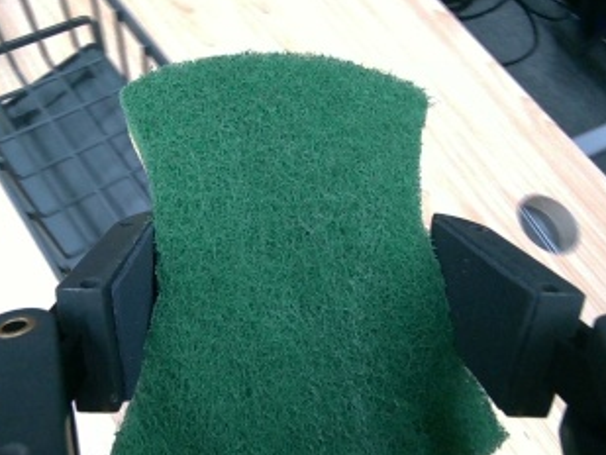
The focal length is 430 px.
1. If I'm looking through this camera, how far away is the spot at 216,385?
7.8 centimeters.
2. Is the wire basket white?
No, the wire basket is black.
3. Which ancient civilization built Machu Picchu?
Machu Picchu was built by the Inca, in the 15th century.
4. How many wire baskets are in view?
Just one
5. I want to know how far the green scouring sponge at 287,257 is from the camera.
8.3 centimeters.
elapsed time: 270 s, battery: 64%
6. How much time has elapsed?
The elapsed time is 270 seconds.
7. distance camera the spot at 444,187
34.0 centimeters.
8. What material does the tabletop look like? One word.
Wood
